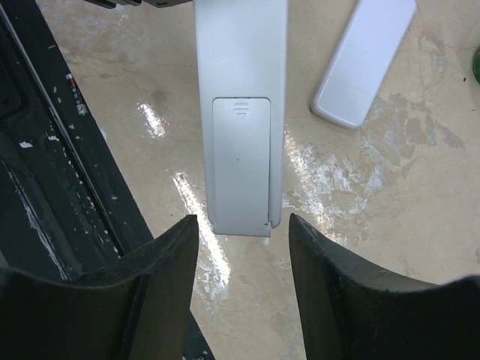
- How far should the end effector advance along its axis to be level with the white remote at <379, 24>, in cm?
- 21.1 cm
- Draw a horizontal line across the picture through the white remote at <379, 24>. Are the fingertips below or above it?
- Below
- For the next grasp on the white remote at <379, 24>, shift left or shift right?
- Right
